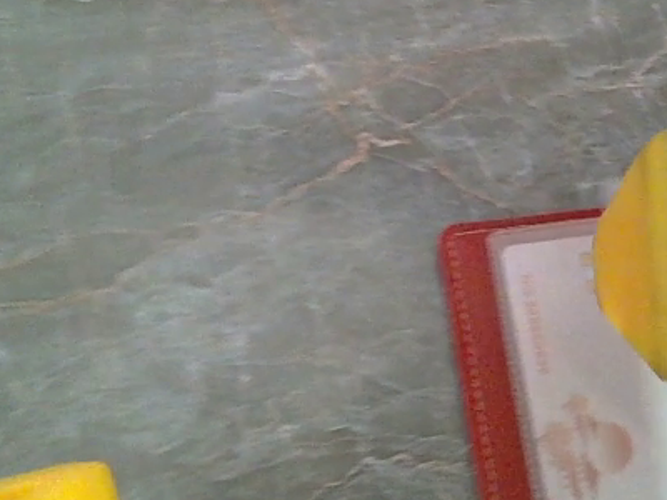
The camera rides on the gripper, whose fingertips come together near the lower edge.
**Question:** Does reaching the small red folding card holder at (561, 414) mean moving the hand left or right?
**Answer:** right

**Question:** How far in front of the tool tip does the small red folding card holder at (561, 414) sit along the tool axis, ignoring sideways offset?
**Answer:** approx. 6 centimetres

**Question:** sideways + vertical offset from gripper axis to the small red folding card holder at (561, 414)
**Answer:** right 3 centimetres, down 4 centimetres

